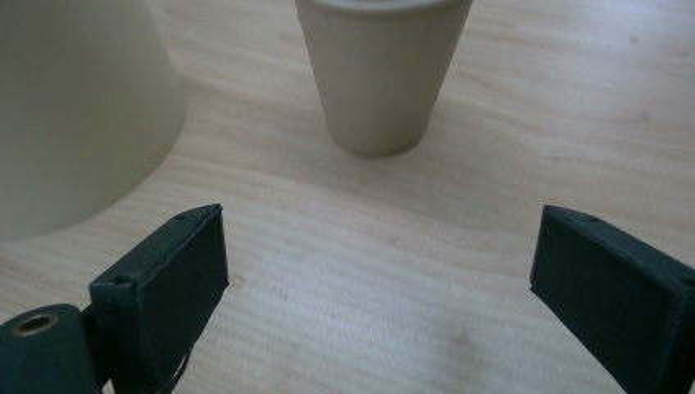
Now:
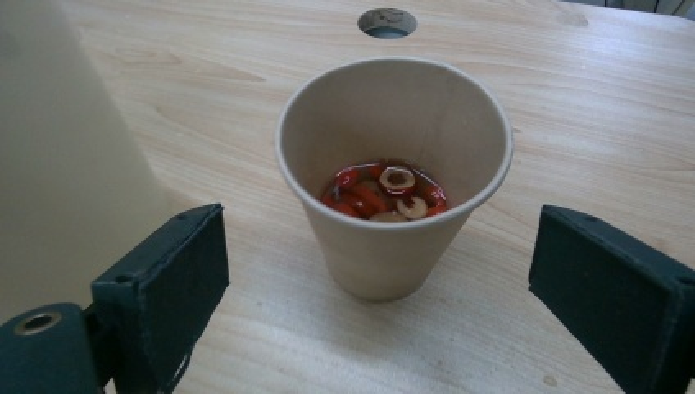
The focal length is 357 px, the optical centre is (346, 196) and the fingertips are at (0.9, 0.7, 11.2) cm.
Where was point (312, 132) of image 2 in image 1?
out of view
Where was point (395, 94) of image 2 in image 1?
out of view
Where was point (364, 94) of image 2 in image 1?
out of view
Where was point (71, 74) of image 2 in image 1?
out of view
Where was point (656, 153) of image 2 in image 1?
[650, 43]
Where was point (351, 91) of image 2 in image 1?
out of view
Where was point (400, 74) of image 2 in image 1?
out of view
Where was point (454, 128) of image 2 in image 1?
out of view
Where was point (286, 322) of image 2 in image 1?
[290, 172]
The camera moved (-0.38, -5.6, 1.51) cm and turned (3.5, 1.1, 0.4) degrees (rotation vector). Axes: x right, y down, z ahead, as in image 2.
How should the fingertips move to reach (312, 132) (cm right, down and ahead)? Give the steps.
In image 1: out of view, so can't triangulate
Depth ≈ 13.5 cm
Right of the camera = (x - centre x) × depth / focal length = (312 - 346) × 13.5 / 357 = -1.3 cm
Down from the camera = (y - centre y) × depth / focal length = (132 - 196) × 13.5 / 357 = -2.4 cm
Offset = (right, down, depth) - fingertips = (-1.3, -2.4, 13.5) - (0.9, 0.7, 11.2) = (-2.2, -3.1, 2.3) cm
Would the fingertips close on that exact spot? no
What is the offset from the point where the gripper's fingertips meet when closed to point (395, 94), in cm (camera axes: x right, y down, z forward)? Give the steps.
In image 1: out of view, so can't triangulate
Depth ≈ 13.9 cm
Right of the camera = (x - centre x) × depth / focal length = (395 - 346) × 13.9 / 357 = 1.9 cm
Down from the camera = (y - centre y) × depth / focal length = (94 - 196) × 13.9 / 357 = -4.0 cm
Offset = (right, down, depth) - fingertips = (1.9, -4.0, 13.9) - (0.9, 0.7, 11.2) = (1.0, -4.7, 2.7) cm
Would the fingertips close on that exact spot? no
